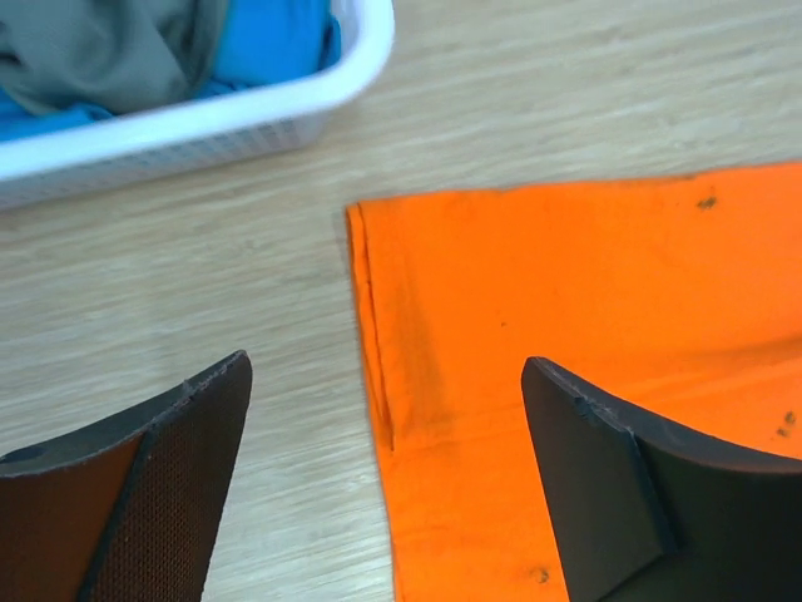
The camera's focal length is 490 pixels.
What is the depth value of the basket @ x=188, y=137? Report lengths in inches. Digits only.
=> 7
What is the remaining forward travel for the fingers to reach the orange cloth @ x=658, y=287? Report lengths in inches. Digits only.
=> 4
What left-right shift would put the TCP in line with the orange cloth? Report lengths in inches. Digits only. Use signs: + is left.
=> -6
